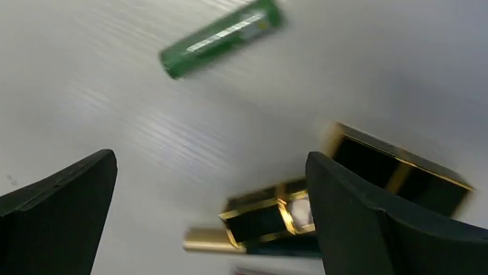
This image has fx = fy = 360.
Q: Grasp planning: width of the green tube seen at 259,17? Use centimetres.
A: Approximately 1.7 cm.
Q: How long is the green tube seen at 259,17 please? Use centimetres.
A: Approximately 7.0 cm.
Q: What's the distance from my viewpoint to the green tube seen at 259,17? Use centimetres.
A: Approximately 18.8 cm.
